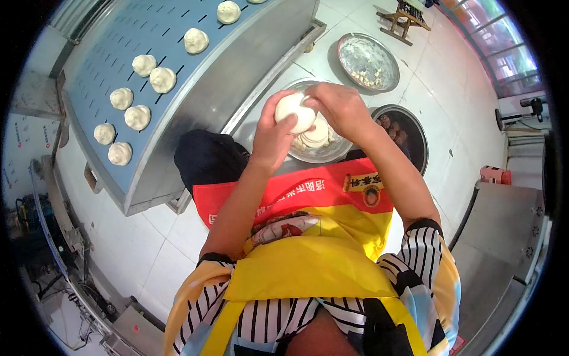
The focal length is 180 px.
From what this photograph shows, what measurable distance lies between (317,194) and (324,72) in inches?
27.04

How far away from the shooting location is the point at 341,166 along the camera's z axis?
509 mm

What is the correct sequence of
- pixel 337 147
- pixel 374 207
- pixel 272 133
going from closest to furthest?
pixel 272 133 → pixel 374 207 → pixel 337 147

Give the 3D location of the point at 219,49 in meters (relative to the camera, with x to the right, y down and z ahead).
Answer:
(-0.138, -0.293, 0.328)

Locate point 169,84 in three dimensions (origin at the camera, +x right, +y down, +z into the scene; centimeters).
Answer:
(-27.1, -22.8, 34.6)

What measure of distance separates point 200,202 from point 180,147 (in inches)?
5.72

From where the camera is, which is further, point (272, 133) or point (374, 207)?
point (374, 207)

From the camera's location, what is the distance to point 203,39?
0.330 meters

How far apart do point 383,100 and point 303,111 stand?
86.8 centimetres

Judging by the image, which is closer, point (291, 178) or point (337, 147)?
point (291, 178)

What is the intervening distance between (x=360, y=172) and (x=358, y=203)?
3.81 inches

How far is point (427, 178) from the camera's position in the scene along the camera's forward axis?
91.7cm

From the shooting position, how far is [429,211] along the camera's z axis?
24.6 centimetres

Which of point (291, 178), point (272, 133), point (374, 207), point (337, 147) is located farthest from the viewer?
point (337, 147)

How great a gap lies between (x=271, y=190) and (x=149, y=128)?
15.62 inches

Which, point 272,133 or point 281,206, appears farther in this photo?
point 281,206

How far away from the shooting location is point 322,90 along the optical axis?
216 mm

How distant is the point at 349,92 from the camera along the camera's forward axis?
0.722ft

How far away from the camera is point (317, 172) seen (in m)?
0.527

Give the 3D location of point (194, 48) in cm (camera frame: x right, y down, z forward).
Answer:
(-21.5, -32.0, 33.5)

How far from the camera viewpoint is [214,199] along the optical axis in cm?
38.8

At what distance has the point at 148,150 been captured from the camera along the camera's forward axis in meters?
0.340

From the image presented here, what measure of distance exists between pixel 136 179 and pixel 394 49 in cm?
155.5
